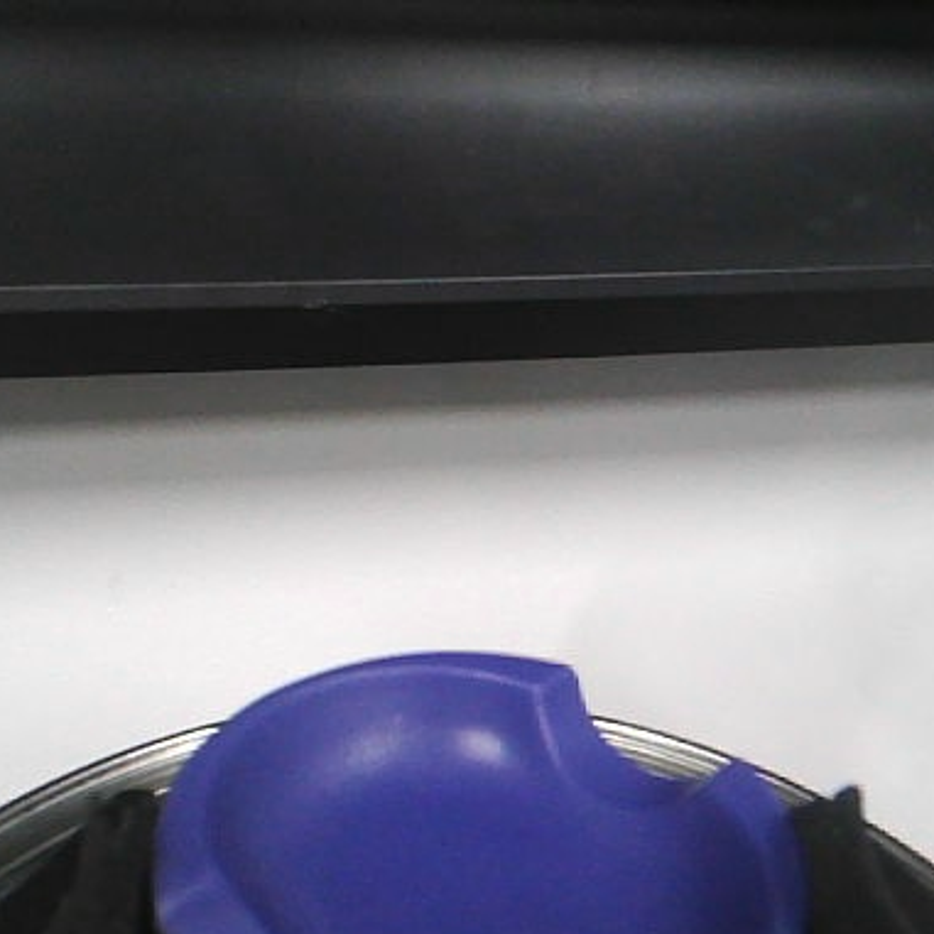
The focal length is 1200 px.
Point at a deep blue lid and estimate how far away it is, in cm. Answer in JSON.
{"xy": [467, 920], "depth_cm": 11.2}
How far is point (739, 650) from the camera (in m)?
0.439
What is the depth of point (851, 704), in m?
0.457
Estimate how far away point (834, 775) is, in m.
0.463
